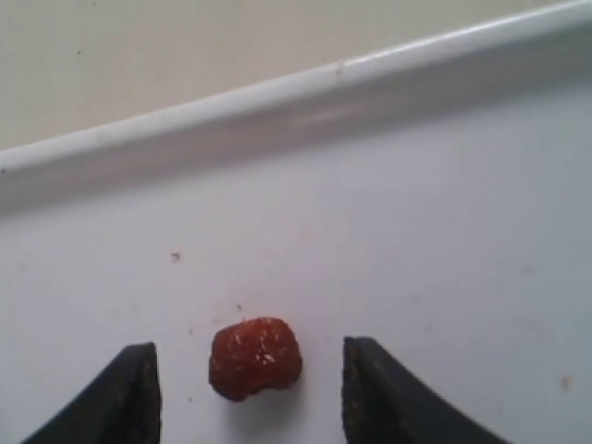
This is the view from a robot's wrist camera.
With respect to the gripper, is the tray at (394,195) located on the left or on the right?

Right.

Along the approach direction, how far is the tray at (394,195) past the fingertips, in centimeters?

Around 3.3 cm.

